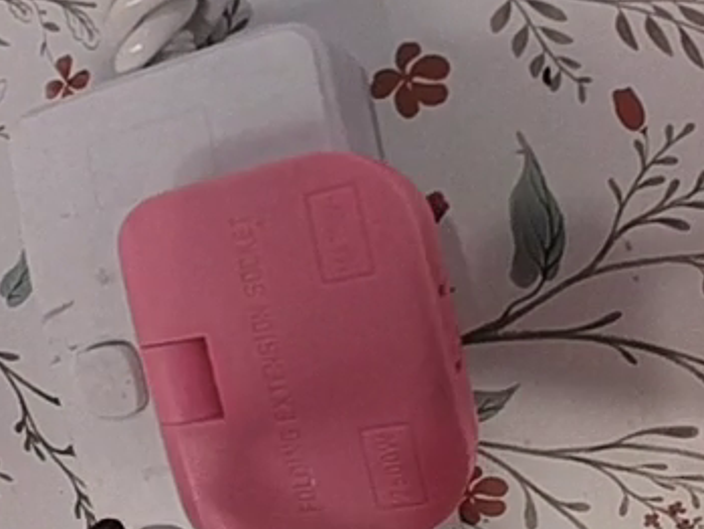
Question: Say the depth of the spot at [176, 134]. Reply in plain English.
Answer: From where the picture was taken, the spot at [176, 134] is about 12.9 cm away.

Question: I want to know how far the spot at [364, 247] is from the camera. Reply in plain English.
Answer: The camera is separated from the spot at [364, 247] by 10.4 cm.

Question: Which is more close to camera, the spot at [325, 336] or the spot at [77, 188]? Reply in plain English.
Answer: In the depth comparison of the spot at [325, 336] and the spot at [77, 188], the closer one is the spot at [325, 336].

